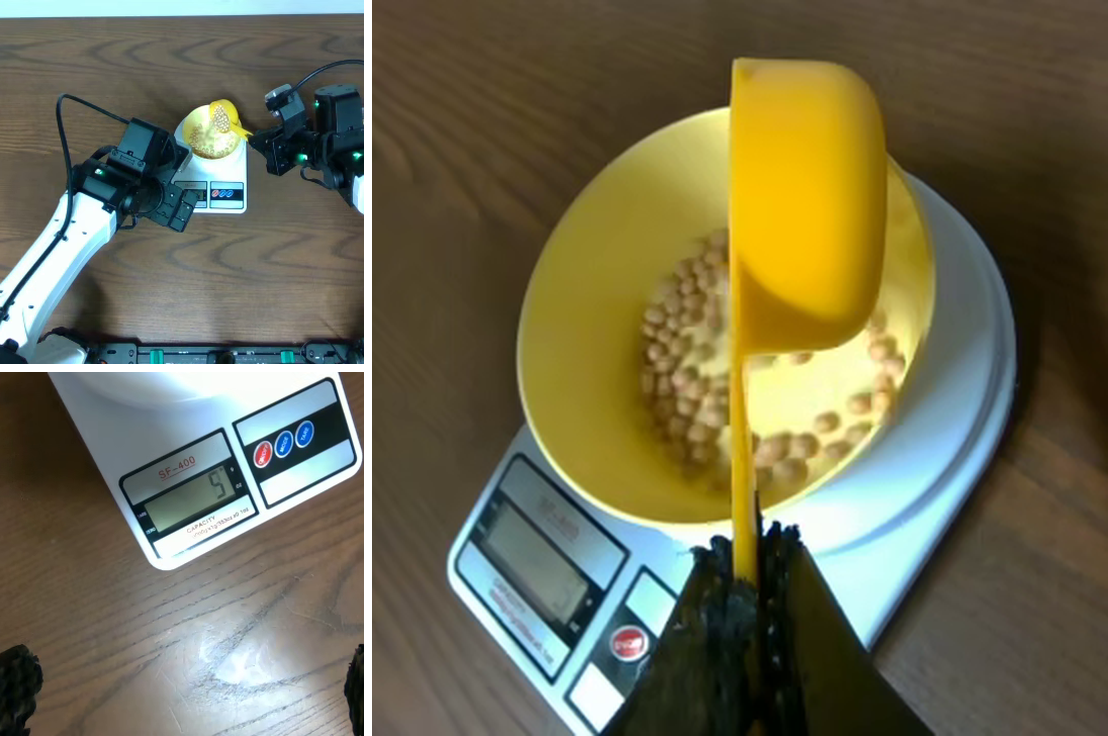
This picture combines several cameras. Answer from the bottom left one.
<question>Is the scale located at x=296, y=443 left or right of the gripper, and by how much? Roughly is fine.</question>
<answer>Maybe 6 cm right.</answer>
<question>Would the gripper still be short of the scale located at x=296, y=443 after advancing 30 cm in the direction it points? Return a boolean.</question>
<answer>False</answer>
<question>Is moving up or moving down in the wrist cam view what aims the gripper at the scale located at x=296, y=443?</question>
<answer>It's up.</answer>
